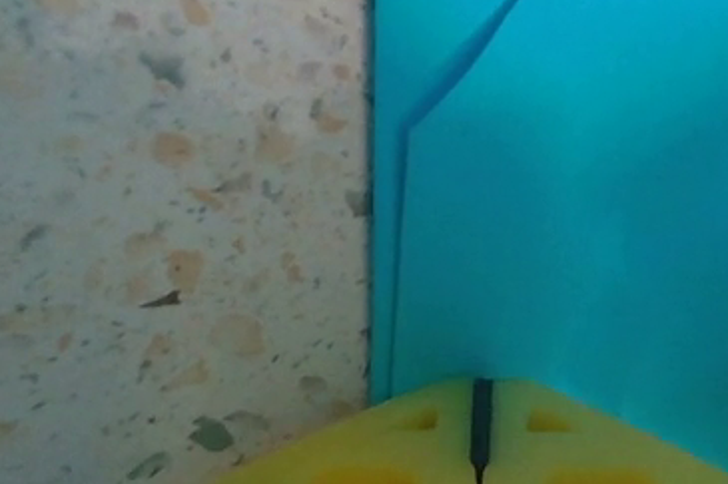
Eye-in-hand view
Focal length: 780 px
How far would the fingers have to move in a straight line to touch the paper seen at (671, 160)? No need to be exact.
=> Approx. 0.04 metres.
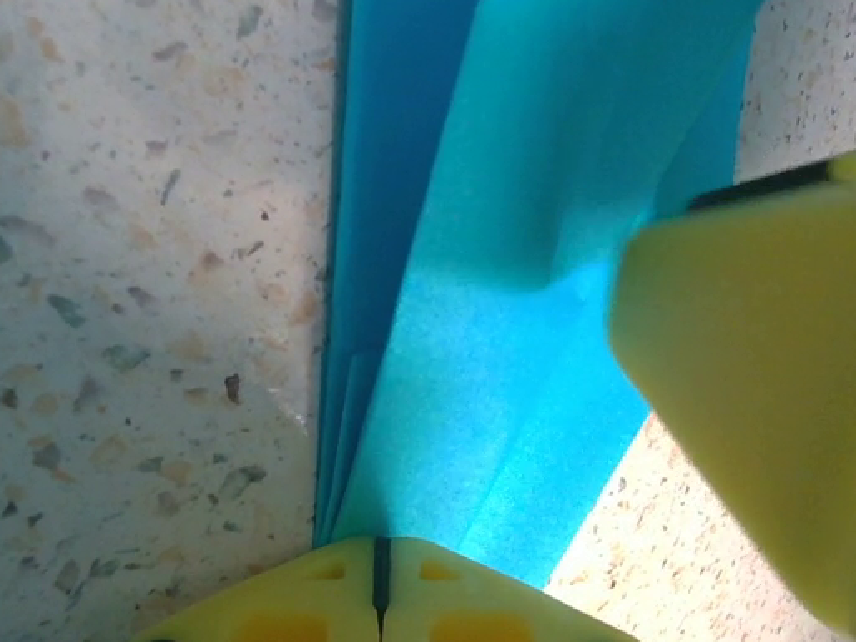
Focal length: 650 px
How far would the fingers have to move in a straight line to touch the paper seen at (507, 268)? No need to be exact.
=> Approx. 0.05 metres.
